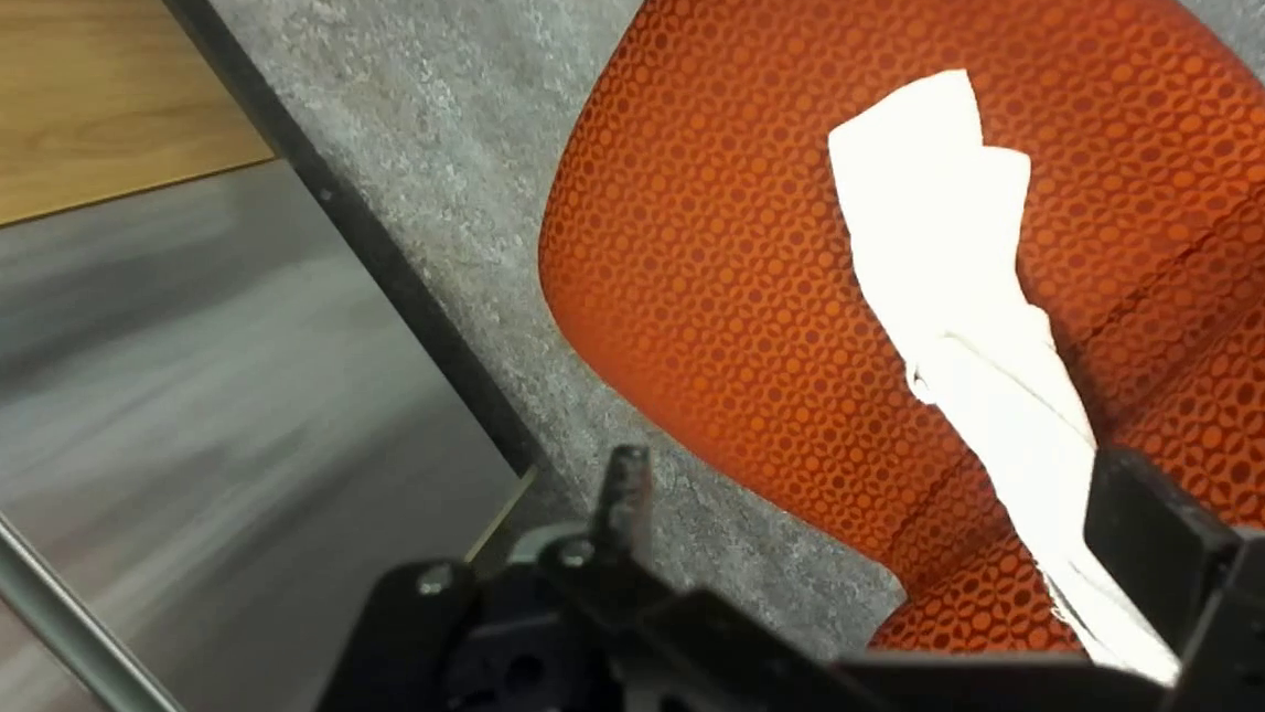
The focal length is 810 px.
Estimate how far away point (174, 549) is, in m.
0.821
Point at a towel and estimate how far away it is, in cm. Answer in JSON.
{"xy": [937, 246], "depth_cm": 61.9}
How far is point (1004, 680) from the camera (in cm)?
9.2
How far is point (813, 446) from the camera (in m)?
0.715
